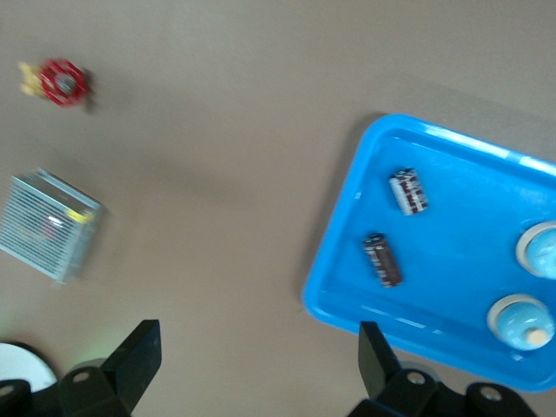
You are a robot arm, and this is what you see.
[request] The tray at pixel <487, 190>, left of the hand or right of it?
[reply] Right
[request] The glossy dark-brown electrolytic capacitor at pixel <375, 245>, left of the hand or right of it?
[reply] Right
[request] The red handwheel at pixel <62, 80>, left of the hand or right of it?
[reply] Left
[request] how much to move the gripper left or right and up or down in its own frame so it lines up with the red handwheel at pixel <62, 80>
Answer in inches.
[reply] Left: 9.3 inches, up: 7.6 inches
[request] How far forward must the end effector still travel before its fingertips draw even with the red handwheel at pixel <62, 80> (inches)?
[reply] Approx. 9.1 inches
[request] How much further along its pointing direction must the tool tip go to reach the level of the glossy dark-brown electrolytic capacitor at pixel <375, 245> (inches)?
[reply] Approx. 8.8 inches
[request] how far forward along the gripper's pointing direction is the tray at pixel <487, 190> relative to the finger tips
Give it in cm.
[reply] Approx. 22.5 centimetres
